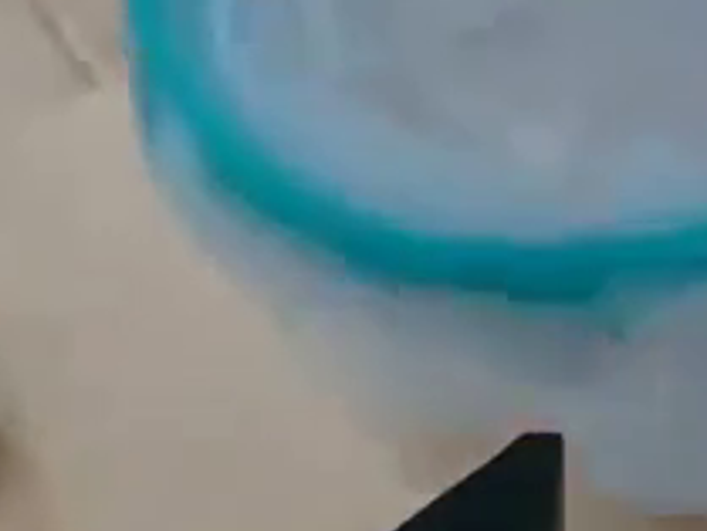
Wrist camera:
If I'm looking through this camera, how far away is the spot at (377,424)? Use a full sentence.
The camera sees the spot at (377,424) at a depth of 19 cm.
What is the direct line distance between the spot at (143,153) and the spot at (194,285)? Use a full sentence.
A string stretched from the spot at (143,153) to the spot at (194,285) would measure 4 cm.
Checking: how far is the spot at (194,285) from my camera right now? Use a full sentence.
From the viewpoint of this photo, the spot at (194,285) is 22 cm away.
